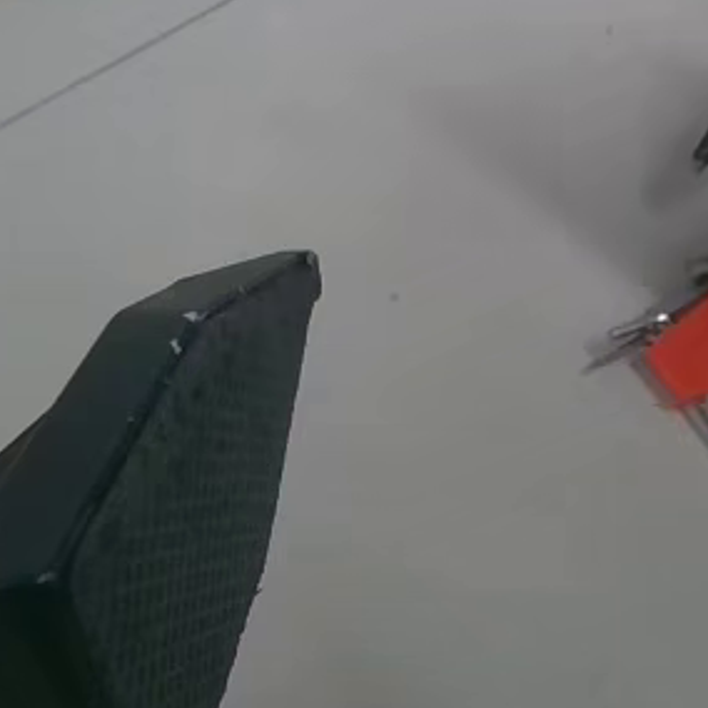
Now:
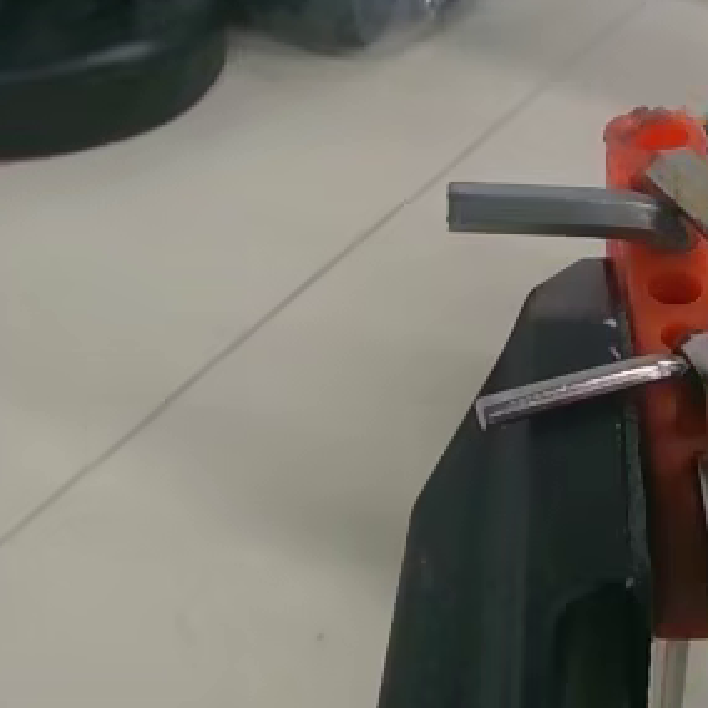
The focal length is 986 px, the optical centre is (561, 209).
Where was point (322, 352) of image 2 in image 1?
out of view
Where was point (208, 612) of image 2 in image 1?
[518, 7]
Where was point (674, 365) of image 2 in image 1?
on the gripper
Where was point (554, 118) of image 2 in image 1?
out of view
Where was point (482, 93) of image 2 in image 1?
out of view
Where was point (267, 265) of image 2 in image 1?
out of view
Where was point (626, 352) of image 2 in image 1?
on the gripper
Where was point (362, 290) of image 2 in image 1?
out of view
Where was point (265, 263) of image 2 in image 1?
out of view
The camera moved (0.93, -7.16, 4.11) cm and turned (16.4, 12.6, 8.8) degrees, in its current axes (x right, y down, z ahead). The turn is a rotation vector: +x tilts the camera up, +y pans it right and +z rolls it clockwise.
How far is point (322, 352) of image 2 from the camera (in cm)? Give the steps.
In image 1: out of view, so can't triangulate
Depth ≈ 33.4 cm
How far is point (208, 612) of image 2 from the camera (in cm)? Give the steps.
In image 1: (518, 7)
Lens distortion: small
Corrected for the turn = (518, 7) rotated by (-16.4, -12.6, -8.8) degrees = (287, 316)
Disparity in y = 316 - 612 = -296 px
Pixels from centre = 316 - 209 = 107 px
Depth = (focal length × move down - pixels from centre × move ahead) / disparity = (986 × (-7.16) - 107 × 4.11) / (-296) = (-7059.76 - 439.77) / (-296) = -7499.53 / (-296) = 25.3 cm
